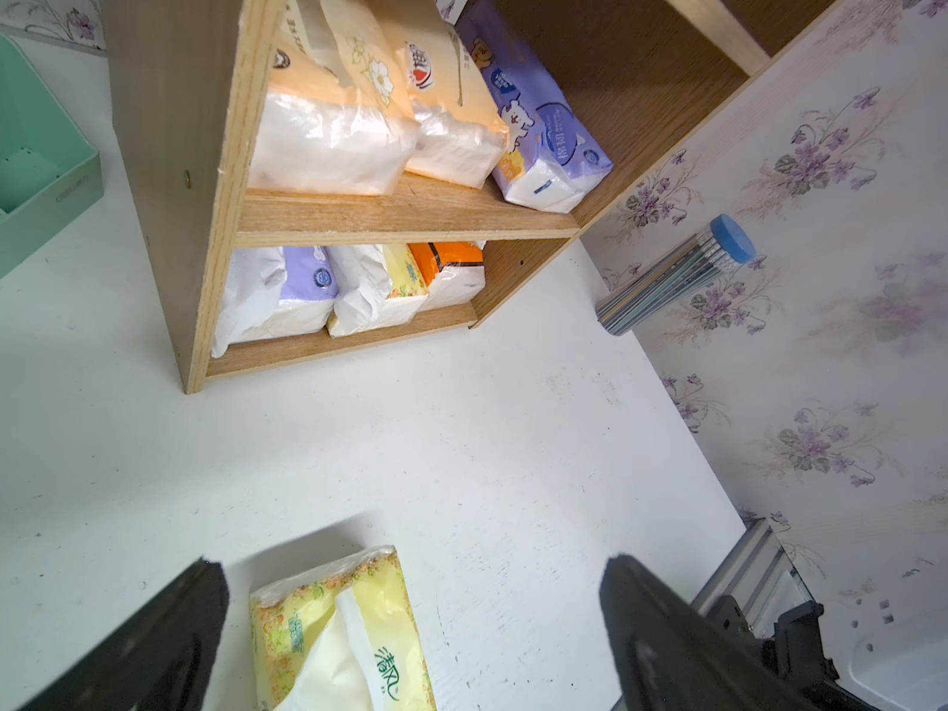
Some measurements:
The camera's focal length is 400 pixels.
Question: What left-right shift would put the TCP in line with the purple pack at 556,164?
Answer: right: 102 mm

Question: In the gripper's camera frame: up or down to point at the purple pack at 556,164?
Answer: up

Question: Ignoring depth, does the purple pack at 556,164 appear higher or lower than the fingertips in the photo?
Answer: higher

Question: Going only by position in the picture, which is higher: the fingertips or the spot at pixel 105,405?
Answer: the spot at pixel 105,405

